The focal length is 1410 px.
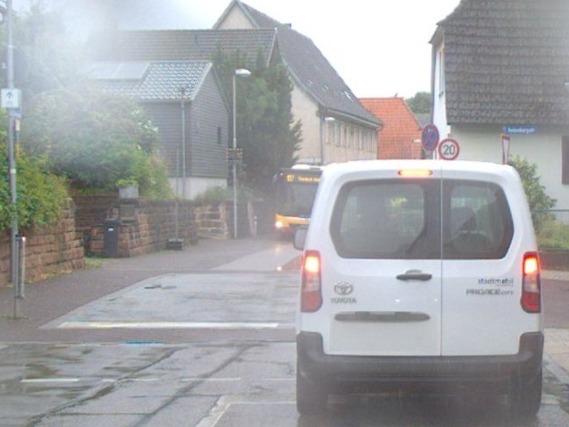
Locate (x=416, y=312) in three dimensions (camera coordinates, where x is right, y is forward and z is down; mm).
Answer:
(903, 9627, 645)

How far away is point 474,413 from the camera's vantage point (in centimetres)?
969

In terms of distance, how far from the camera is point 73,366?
1368 cm

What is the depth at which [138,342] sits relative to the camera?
1659cm

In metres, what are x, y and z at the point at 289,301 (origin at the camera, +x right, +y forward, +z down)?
(0.04, 9.71, 0.57)

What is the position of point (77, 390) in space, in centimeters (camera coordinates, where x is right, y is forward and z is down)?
(-169, 1203, 140)

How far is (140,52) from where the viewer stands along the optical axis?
7134cm

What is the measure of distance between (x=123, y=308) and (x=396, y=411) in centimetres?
1073

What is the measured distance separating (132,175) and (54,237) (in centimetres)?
1412

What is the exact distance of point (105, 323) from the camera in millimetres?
18523

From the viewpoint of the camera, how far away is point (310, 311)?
31.9ft

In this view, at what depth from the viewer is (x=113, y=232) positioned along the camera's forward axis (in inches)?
1396

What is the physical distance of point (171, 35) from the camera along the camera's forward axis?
236ft

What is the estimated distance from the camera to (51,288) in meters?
23.3
